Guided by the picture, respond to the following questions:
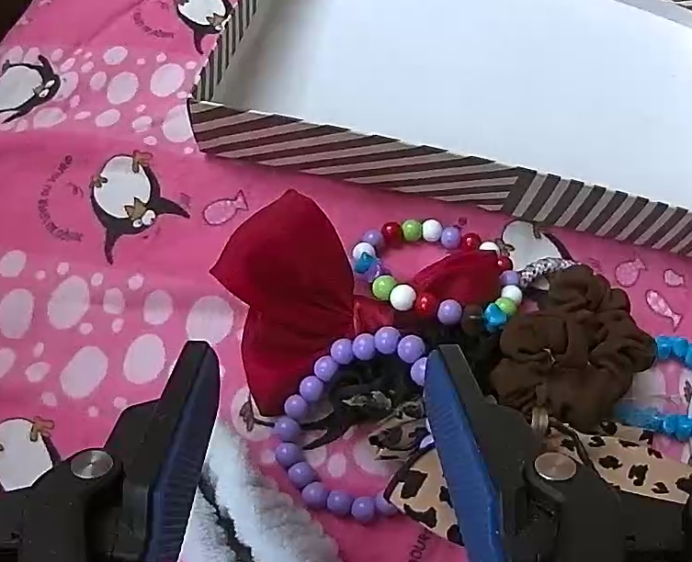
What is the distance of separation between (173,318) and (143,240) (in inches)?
1.61

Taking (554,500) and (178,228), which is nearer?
(554,500)

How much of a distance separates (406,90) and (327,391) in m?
0.170

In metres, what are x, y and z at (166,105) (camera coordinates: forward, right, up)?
(0.273, -0.093, 0.090)

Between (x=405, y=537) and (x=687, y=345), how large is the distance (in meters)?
0.153

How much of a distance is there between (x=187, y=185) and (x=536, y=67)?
212 mm

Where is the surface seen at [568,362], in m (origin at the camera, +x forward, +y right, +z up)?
(0.197, 0.082, -0.031)

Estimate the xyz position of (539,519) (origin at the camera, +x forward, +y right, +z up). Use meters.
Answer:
(0.074, 0.028, -0.035)

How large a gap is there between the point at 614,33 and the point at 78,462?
0.395 m

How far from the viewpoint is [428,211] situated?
0.839 ft

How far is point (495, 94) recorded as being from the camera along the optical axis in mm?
294

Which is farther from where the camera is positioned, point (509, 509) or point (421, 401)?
point (421, 401)

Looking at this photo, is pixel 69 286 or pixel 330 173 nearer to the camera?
pixel 69 286

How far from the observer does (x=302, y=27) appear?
12.03 inches

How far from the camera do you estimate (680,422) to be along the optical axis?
8.29 inches

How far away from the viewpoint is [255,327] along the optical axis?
21.0 cm

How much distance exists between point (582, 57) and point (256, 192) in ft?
0.734

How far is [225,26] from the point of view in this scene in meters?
0.250

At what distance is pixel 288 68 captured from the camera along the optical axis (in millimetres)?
289

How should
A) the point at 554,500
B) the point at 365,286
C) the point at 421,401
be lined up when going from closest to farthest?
1. the point at 554,500
2. the point at 421,401
3. the point at 365,286

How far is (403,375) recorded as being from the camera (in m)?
0.187

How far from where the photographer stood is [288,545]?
148mm

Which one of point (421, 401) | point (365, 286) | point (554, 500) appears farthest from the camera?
point (365, 286)
